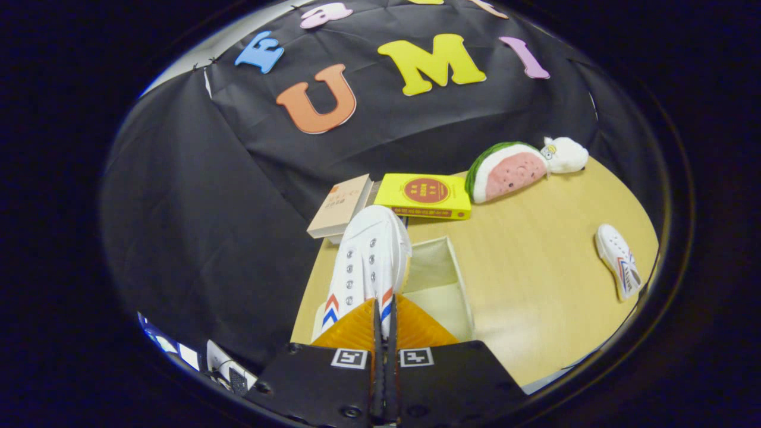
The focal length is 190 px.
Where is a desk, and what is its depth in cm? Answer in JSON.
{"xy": [534, 285], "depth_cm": 27.8}
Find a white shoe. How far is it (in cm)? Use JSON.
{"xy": [370, 262], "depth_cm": 15.9}
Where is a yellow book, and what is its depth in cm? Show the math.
Location: (424, 195)
Edges: (377, 192), (469, 198)
Size in pixels = sqrt((469 - 377)**2 + (198 - 192)**2) = 92 px
Actual size ~ 26.0 cm
Distance = focal length * actual size / size in pixels = 190 * 26.0 / 92 = 53.7 cm
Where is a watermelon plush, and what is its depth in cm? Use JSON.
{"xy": [512, 169], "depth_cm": 43.2}
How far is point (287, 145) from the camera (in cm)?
70.9
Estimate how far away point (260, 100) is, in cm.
54.7
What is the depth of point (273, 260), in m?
0.763
